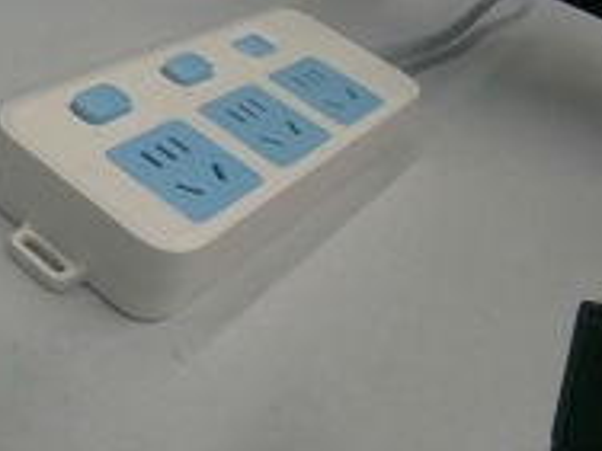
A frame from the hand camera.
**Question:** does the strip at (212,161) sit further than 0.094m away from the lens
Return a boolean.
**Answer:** true

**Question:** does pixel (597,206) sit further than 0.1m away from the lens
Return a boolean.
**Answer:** true

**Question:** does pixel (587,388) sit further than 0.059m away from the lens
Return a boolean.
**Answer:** true

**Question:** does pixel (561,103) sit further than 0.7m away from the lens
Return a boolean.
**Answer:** false

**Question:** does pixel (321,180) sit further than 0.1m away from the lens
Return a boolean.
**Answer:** true

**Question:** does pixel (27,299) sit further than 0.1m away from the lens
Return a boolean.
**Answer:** true

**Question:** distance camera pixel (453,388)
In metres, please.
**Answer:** 0.215m

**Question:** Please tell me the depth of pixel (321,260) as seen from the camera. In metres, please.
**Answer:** 0.235m

